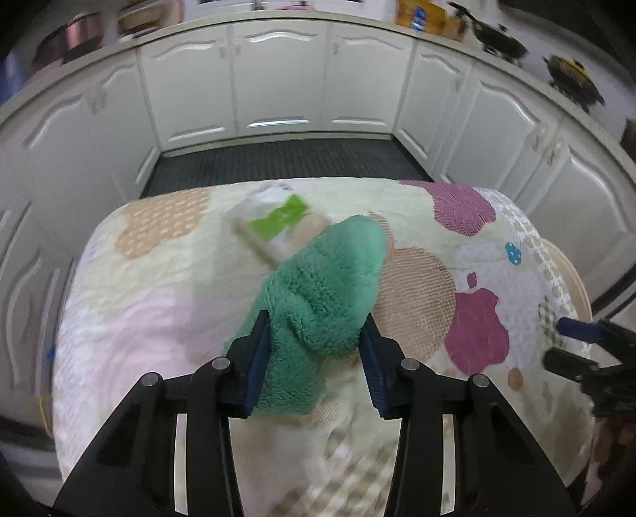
Q1. Depth order question: does the fluffy green cloth at pixel x=322, y=286 come after the spot at x=469, y=143 going away from the camera?
A1. no

Q2. how far away is the spot at x=345, y=305 from the fluffy green cloth at pixel x=322, y=286
A2. Looks like 0.6 inches.

Q3. Would you say the spot at x=200, y=156 or the spot at x=416, y=319 is farther from the camera?
A3. That's the spot at x=200, y=156.

Q4. The spot at x=291, y=85 and the spot at x=343, y=146: how much farther off is the second one?
A4. Looks like 10.9 inches.

Q5. how far away is the spot at x=345, y=305 from the camera in this shot
A5. Depth: 4.3 inches.

